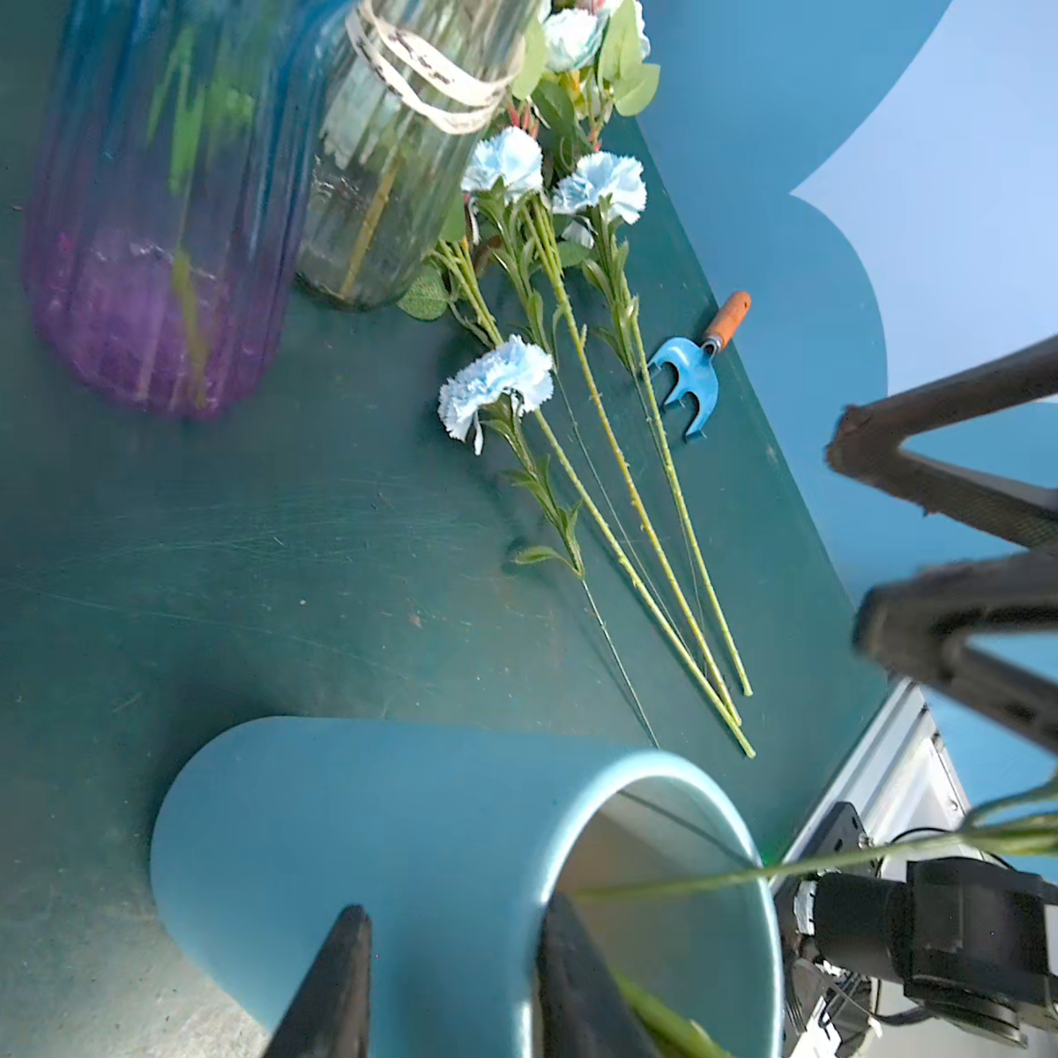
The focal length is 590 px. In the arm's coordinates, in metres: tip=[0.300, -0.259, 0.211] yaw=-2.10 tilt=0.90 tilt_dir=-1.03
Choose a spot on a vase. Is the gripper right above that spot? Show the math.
Vase: pixel (185, 100)
Where the gripper would land: (454, 903)
Error right in the picture ≈ -0.054 m
Error up in the picture ≈ 0.180 m
Picture right, in the arm's axes = (cos(yaw), sin(yaw)) = (cos(-2.10), sin(-2.10)) = (-0.505, -0.863)
Picture up, in the arm's axes = (-sin(yaw), cos(yaw)) = (0.863, -0.505)
Move = error right · picture right + error up · picture up = -0.054 · (-0.505, -0.863) + 0.180 · (0.863, -0.505) = (0.183, -0.044) m
Target = tip + move = (0.300, -0.259) + (0.183, -0.044) = (0.483, -0.303) m
Length of the move = √(0.183² + (-0.044)²) = 0.188 m
Lined up (within 0.02 m)? 0.188 ≥ 0.02, so no
